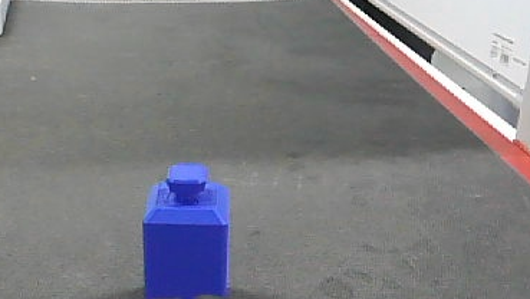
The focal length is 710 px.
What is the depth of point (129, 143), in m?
0.681
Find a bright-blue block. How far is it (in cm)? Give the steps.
Location: (187, 214)
Edges: (144, 235), (229, 235)
Span in the image = 229 - 144 = 85 px
Actual span ~ 4.6 cm
Depth = focal length * actual span / span in the image = 710 * 4.6 / 85 = 38.4 cm
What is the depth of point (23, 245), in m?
0.504
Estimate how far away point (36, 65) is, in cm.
91.6
